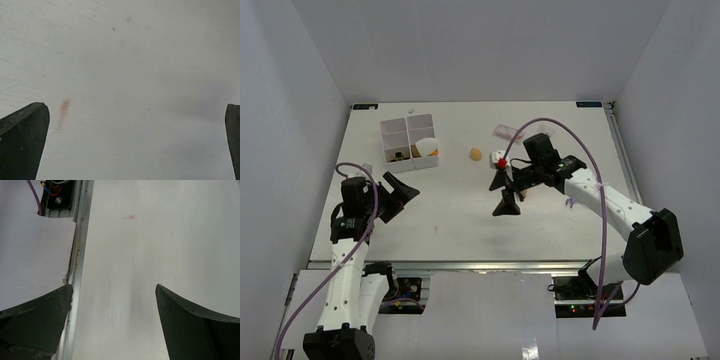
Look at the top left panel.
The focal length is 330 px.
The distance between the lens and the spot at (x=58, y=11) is 27.2 cm.
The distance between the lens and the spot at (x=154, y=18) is 33.9 cm.
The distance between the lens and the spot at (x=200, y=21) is 38.6 cm.
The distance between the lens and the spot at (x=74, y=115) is 30.8 cm.
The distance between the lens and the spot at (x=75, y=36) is 28.7 cm.
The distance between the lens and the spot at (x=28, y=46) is 26.4 cm.
